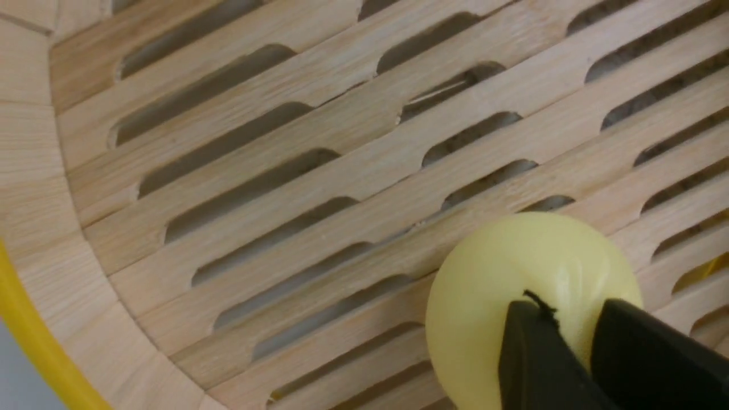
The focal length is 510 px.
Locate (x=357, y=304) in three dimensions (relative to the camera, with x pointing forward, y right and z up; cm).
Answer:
(14.9, -0.3, -2.7)

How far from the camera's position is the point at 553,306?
11.2 cm

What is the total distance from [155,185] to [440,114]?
8.0cm

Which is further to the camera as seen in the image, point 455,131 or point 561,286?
point 455,131

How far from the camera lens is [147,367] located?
0.136 meters

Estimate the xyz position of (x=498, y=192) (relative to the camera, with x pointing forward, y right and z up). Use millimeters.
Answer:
(146, 37, 5)

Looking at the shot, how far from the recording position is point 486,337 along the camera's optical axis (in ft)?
0.386

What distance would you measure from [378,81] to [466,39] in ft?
0.087

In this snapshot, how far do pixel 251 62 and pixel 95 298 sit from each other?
7.3cm

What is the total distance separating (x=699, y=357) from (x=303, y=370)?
9.8cm

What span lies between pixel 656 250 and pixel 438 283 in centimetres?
6.9

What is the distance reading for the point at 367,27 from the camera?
0.138 meters

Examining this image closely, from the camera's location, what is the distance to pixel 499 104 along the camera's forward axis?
0.469 feet

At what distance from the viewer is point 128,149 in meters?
0.137

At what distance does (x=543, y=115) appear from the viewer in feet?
0.469

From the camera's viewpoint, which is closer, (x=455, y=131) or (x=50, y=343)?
(x=50, y=343)

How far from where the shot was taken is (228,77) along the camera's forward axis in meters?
0.139

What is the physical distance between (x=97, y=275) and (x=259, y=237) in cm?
4.3

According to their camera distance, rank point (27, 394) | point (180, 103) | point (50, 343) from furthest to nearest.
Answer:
point (27, 394) > point (180, 103) > point (50, 343)

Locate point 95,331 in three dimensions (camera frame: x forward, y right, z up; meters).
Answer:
(0.126, -0.066, -0.029)

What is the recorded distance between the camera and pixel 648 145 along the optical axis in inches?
5.71

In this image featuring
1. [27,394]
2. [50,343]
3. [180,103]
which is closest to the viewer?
[50,343]

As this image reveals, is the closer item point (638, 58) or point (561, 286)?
point (561, 286)
